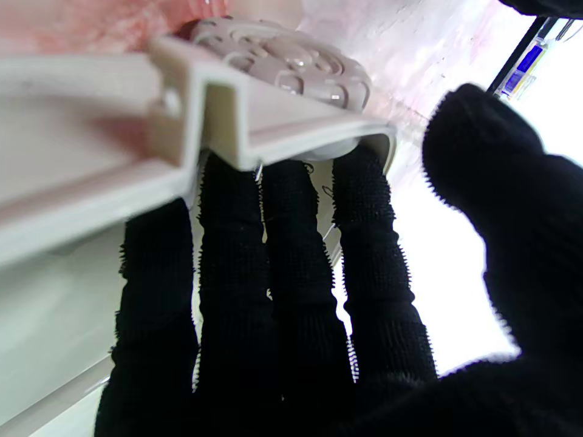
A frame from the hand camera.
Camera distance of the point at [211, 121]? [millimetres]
64 mm
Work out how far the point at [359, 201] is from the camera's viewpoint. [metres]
0.11 m
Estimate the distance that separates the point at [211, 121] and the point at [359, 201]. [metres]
0.06 m
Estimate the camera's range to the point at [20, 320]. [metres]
0.13 m
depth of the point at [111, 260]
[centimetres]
15 cm
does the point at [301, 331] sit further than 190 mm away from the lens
no
